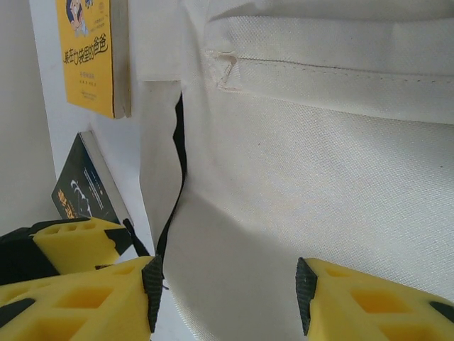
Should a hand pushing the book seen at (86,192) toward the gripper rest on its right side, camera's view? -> No
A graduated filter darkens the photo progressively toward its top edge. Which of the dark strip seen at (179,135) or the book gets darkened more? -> The dark strip
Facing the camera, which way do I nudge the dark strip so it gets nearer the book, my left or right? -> Right
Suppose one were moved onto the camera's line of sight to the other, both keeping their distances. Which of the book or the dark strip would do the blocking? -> The dark strip
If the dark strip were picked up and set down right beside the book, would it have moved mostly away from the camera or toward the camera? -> Away from the camera
